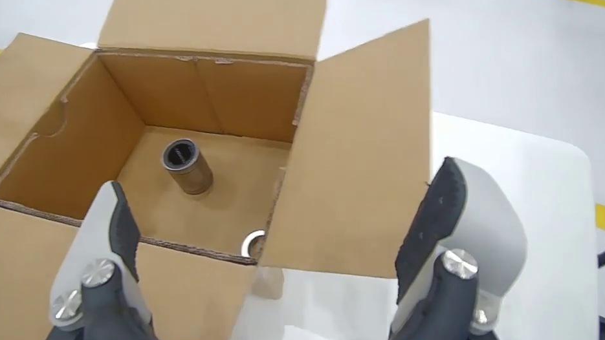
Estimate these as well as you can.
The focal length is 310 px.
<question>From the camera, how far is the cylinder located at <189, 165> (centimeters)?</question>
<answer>39.9 cm.</answer>
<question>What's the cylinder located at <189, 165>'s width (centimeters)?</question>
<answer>Maybe 4.7 cm.</answer>
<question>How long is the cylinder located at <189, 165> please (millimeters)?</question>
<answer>83 mm or so.</answer>
